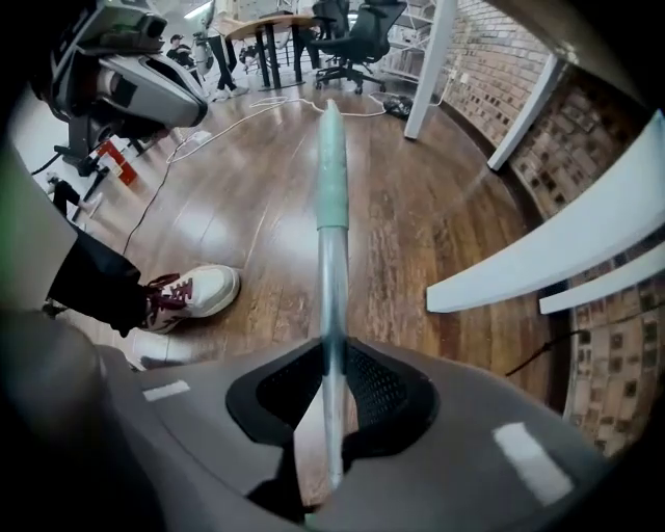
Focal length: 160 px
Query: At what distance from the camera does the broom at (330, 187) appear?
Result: approx. 10.4 cm
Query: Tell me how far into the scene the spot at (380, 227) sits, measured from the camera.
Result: approx. 37.3 cm
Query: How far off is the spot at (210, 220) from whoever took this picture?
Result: approx. 37.4 cm
